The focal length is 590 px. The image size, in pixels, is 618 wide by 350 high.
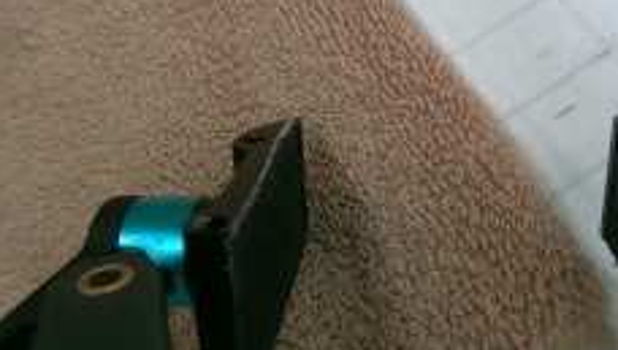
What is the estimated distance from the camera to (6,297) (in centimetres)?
12.9

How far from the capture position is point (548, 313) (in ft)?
0.29

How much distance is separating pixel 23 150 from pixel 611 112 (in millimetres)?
132

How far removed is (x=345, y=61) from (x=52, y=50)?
0.08m

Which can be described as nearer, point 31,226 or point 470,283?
point 470,283

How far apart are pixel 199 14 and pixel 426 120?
68 mm

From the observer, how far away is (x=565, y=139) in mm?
111

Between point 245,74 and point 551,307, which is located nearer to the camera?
point 551,307

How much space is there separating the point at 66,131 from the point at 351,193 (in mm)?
75

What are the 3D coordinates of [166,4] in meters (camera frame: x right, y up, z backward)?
(-0.036, 0.044, -0.154)

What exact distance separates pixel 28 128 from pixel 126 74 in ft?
0.09

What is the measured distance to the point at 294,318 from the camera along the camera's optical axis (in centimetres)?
10.2

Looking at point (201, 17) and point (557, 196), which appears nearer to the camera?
point (557, 196)

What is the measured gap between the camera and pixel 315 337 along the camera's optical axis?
100 mm

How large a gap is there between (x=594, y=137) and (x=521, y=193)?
0.03m

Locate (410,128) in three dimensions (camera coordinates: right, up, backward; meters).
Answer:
(0.020, 0.009, -0.111)

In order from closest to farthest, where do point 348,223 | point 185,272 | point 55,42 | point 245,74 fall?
point 185,272, point 348,223, point 245,74, point 55,42

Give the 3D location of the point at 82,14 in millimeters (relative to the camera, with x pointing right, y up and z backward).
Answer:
(-59, 43, -164)

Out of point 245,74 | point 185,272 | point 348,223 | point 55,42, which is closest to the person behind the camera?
point 185,272

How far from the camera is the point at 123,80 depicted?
0.483 ft

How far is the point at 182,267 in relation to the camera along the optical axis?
78 mm

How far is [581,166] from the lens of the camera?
9.4 cm

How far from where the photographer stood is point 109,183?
0.13 metres
